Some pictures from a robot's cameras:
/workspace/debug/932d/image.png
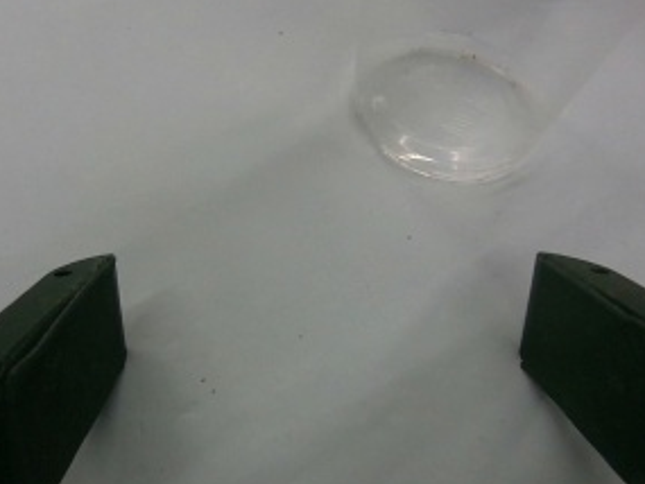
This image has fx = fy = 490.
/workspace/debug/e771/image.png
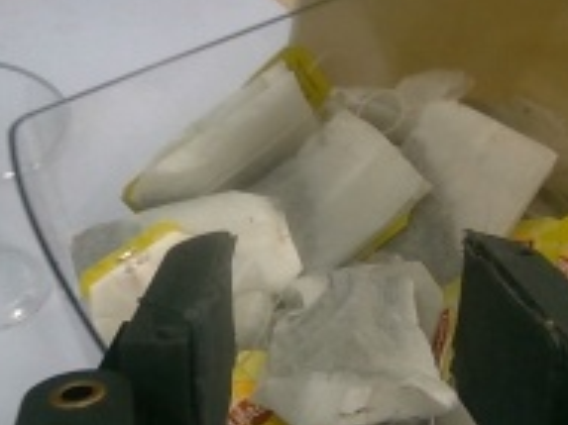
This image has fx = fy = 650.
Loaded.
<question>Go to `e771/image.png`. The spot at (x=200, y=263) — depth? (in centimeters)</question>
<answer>Roughly 9.2 centimetres</answer>
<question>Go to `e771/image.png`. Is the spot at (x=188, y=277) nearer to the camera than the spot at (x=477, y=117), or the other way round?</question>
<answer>The spot at (x=188, y=277)</answer>
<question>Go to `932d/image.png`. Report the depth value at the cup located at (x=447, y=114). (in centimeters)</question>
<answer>Roughly 13.7 centimetres</answer>
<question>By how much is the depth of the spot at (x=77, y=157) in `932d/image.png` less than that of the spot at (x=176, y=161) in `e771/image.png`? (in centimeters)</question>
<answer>4.9 centimetres</answer>
